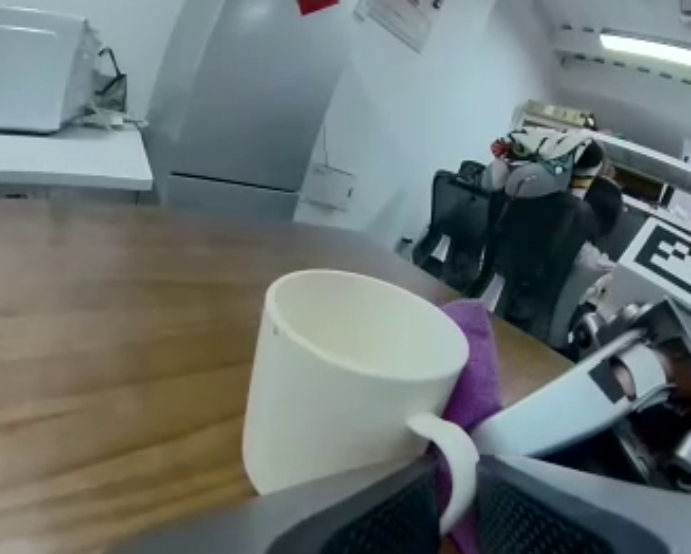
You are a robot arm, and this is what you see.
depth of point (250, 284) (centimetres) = 34
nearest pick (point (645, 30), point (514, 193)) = point (514, 193)
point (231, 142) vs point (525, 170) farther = point (231, 142)
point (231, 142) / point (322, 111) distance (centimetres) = 38
